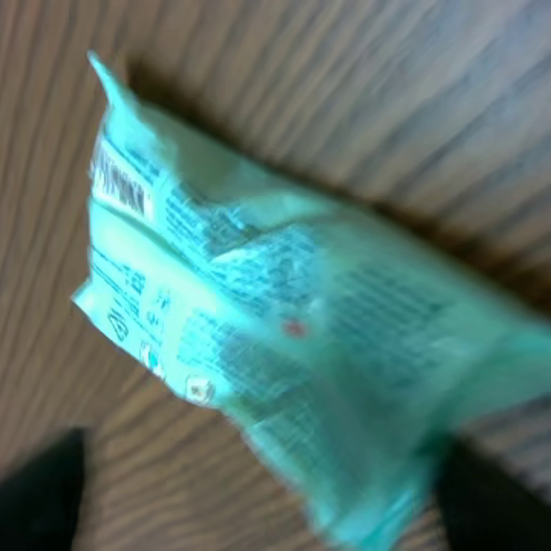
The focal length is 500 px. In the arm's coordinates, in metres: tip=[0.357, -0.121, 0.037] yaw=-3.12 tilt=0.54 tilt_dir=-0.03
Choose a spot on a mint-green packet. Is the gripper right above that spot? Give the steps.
Mint-green packet: at (306, 323)
Where the gripper would land: (305, 401)
Gap right in the picture ~ -0.002 m
Gap up in the picture ~ 0.017 m
Picture right, in the arm's axes = (cos(yaw), sin(yaw)) = (cos(-3.12), sin(-3.12)) = (-1.000, -0.022)
Picture up, in the arm's axes = (-sin(yaw), cos(yaw)) = (0.022, -1.000)
Move = gap right * picture right + gap up * picture up = -0.002 * (-1.000, -0.022) + 0.017 * (0.022, -1.000) = (0.002, -0.017) m
Target = tip + move = (0.357, -0.121) + (0.002, -0.017) = (0.359, -0.138) m
Distance to move = sqrt(0.002**2 + (-0.017)**2) = 0.017 m
Lined up (within 0.02 m)? 0.017 < 0.02, so yes
